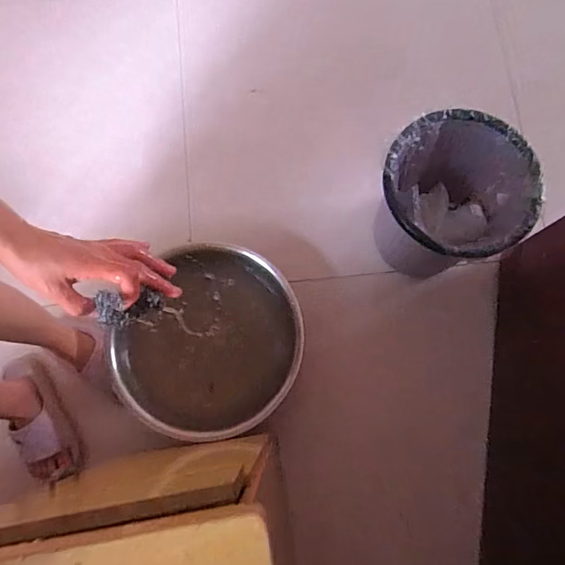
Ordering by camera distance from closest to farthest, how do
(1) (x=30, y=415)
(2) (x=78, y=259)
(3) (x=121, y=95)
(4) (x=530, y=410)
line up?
(2) (x=78, y=259)
(1) (x=30, y=415)
(4) (x=530, y=410)
(3) (x=121, y=95)

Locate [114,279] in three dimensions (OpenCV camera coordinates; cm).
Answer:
(-15.3, -0.3, 41.1)

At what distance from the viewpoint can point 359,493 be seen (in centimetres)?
106.9

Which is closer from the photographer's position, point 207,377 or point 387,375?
point 207,377

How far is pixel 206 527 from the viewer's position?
26.4cm

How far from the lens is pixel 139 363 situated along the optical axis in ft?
2.856

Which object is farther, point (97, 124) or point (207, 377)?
point (97, 124)

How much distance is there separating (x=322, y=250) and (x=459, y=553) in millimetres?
701

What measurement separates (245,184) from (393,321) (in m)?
0.470

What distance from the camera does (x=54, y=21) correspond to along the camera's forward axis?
3.892 feet

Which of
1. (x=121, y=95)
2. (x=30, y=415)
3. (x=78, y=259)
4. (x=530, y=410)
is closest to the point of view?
(x=78, y=259)

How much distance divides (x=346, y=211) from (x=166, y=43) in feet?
2.060

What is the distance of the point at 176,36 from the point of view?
1134mm

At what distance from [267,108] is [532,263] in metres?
0.695

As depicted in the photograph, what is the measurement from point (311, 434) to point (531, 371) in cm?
52.1

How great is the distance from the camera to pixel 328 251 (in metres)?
1.028

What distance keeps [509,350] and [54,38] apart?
137.5 centimetres

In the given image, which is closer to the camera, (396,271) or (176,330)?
(176,330)

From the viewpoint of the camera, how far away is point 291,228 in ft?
3.397

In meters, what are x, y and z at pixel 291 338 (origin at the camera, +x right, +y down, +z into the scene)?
(0.017, 0.113, 0.912)

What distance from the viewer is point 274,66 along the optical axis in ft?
3.748

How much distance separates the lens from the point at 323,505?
42.07 inches

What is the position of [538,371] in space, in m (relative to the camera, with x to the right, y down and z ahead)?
(0.559, 0.195, 0.988)
